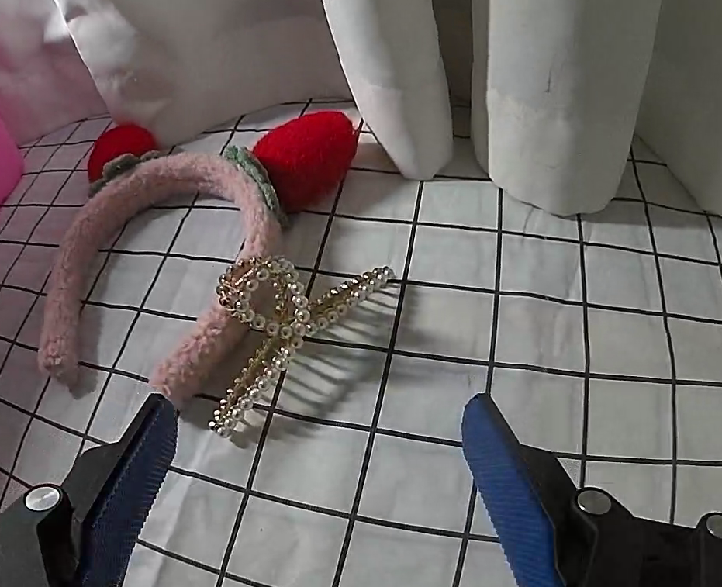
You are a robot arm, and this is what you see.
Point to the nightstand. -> not visible
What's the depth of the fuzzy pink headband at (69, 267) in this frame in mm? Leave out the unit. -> 249
